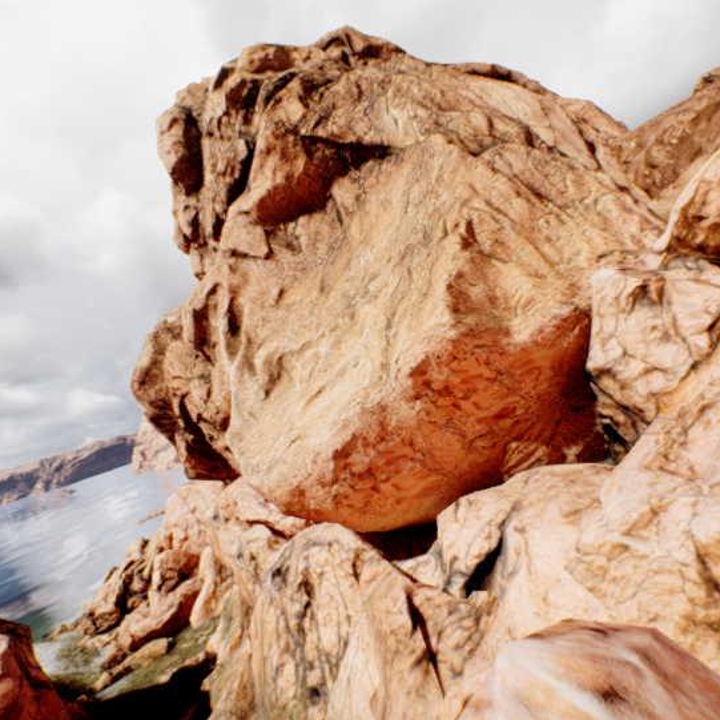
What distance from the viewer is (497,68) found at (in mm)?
28256

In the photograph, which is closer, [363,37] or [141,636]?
[363,37]

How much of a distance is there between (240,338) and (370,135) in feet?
34.1

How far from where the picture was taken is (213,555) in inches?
1560

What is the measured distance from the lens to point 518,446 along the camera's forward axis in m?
12.8

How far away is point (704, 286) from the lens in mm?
10340

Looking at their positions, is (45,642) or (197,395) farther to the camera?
(45,642)

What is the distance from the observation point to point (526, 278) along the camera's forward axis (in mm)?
13157

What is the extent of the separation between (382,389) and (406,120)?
1308 cm

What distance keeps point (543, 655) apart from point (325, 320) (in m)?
12.5

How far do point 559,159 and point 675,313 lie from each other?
9.79 metres

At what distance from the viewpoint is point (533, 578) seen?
8.97 m

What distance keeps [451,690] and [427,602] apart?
7.24 feet

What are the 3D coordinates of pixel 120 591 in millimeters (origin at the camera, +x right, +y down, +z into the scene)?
(-24614, 23870, 43169)

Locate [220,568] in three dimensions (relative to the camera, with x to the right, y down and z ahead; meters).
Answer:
(-13.05, 19.59, 39.15)

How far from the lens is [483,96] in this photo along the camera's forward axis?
20168 mm

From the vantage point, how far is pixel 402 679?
31.1ft

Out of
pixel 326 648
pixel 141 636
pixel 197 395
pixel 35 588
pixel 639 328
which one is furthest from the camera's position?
pixel 35 588

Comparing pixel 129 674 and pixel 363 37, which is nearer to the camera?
pixel 363 37

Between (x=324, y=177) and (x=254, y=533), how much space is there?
22.2 meters

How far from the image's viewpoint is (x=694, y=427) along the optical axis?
8351mm

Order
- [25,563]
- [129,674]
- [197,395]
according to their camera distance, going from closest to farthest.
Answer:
[197,395] < [129,674] < [25,563]

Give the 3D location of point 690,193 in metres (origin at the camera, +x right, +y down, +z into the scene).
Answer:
(8.34, -4.18, 10.79)
